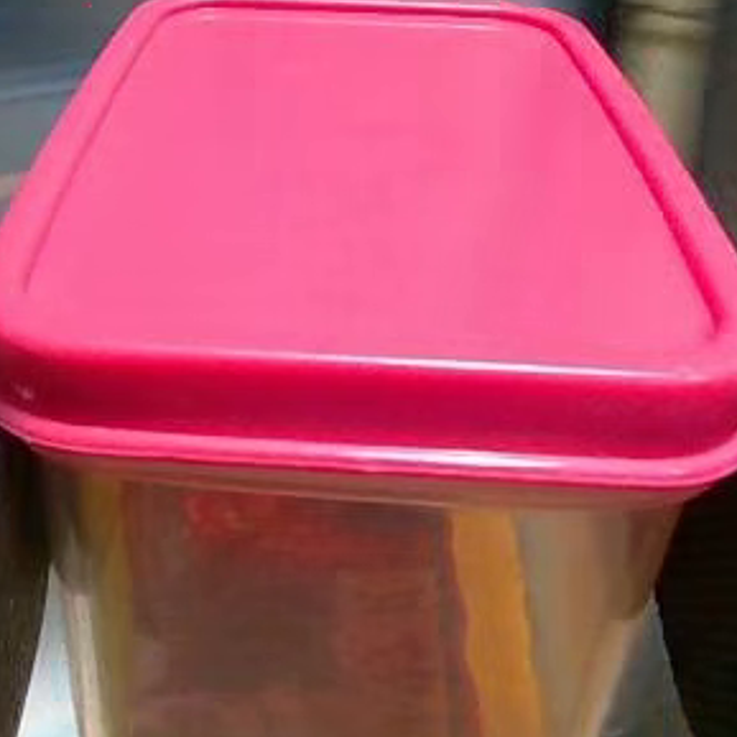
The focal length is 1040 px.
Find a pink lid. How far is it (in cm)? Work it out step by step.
Pixel: (320, 230)
Endpoints: (7, 213), (735, 256)
Size in pixels = √((735 - 7)² + (256 - 213)²) = 729 px
Actual size ≈ 6.0 cm
Distance from the camera = focal length · actual size / size in pixels = 1040 · 6.0 / 729 = 8.6 cm
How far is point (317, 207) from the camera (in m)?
0.09
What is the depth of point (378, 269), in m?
0.08
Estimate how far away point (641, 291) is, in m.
0.08
